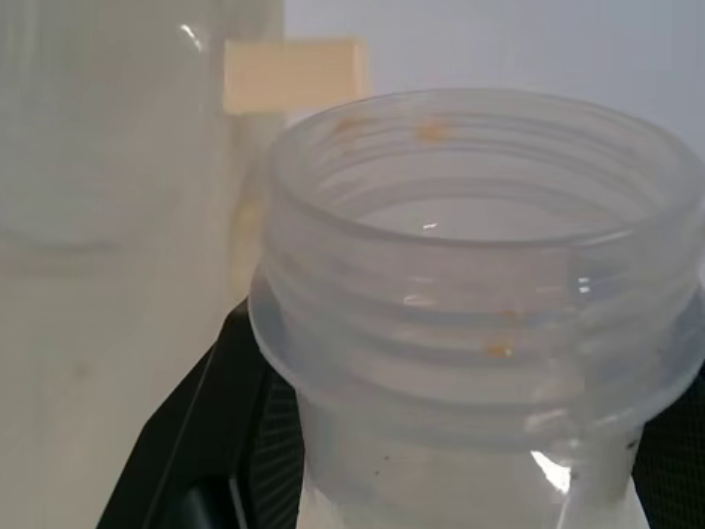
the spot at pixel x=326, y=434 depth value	7.0 cm
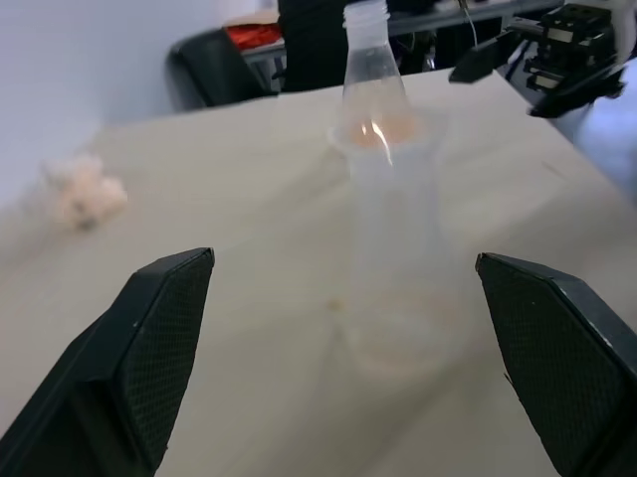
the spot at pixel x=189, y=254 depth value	9.0 cm
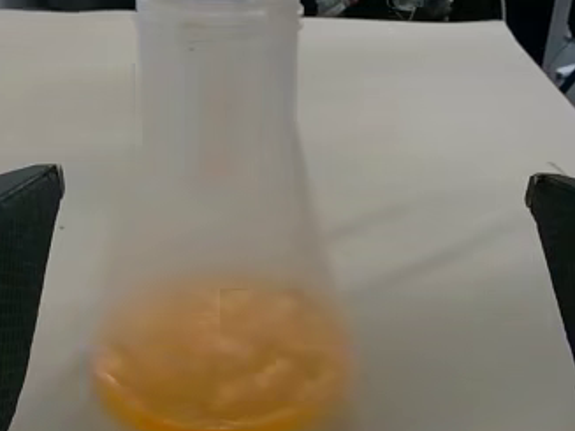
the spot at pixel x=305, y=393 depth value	23.7 cm
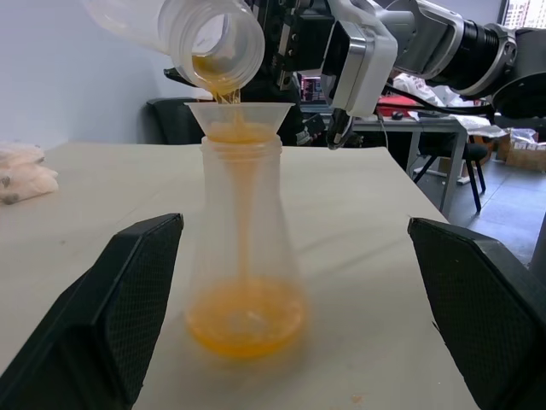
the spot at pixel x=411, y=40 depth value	26.0 cm
